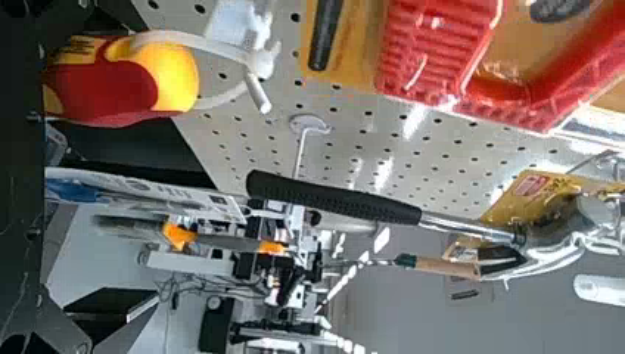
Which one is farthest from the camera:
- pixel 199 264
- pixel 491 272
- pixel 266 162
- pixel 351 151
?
pixel 199 264

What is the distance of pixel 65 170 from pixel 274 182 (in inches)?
6.14

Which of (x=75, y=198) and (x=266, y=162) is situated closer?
(x=75, y=198)

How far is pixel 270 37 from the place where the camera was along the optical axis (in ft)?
0.674

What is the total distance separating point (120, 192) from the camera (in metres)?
0.257

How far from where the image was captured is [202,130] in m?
0.325

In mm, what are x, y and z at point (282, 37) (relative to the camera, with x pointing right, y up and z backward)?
(-20, 89, -205)

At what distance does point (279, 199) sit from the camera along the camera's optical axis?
243 millimetres

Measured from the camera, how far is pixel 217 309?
177.3 cm

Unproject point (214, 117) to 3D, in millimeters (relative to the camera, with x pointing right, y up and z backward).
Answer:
(-92, 55, -299)

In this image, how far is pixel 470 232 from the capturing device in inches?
9.40

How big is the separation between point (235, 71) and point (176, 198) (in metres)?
0.109

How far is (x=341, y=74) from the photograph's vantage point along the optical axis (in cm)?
12.0

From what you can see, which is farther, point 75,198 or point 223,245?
point 223,245

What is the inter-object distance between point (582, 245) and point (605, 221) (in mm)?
29

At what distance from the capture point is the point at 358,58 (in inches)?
4.41

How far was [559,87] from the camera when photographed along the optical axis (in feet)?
0.346

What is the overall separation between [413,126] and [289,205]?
12.7 cm

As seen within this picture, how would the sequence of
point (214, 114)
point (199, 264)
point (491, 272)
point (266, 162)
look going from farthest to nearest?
point (199, 264) > point (266, 162) > point (214, 114) > point (491, 272)

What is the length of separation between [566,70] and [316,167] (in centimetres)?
28.8

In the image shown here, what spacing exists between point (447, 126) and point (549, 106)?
0.537 feet

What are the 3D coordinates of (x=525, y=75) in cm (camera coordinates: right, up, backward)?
(7.5, 3.5, -11.1)

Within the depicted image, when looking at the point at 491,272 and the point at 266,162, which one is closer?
the point at 491,272
